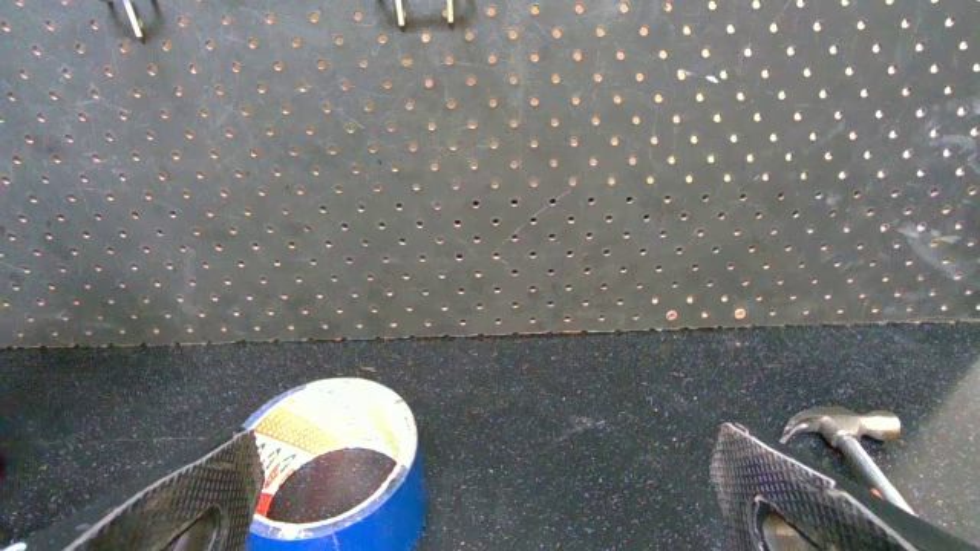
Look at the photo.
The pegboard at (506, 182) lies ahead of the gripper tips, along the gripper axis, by 0.25 m.
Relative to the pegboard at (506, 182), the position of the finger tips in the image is lower.
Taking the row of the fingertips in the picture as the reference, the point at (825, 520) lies below it.
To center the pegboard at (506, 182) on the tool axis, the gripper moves 0.01 m right and 0.03 m down.
